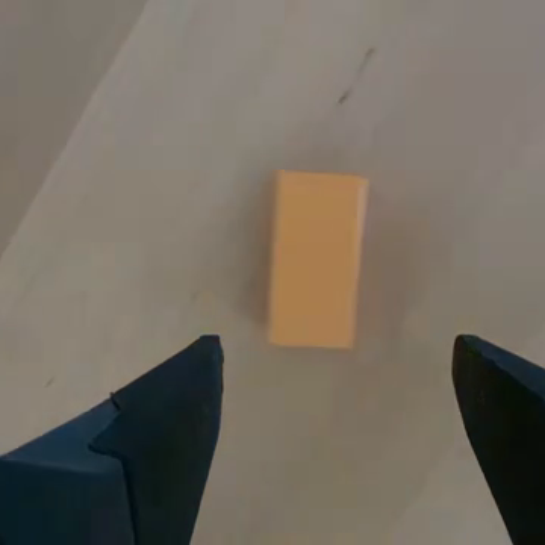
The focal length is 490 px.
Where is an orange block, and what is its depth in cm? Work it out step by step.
Pixel: (317, 259)
Edge pixels: (312, 346), (322, 174)
Size in pixels = √((322 - 312)² + (346 - 174)²) = 172 px
Physical size ≈ 6.2 cm
Distance from the camera = focal length × physical size / size in pixels = 490 × 6.2 / 172 = 17.7 cm
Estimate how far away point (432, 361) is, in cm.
19.3
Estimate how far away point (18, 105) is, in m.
0.170
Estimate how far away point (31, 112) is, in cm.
17.0
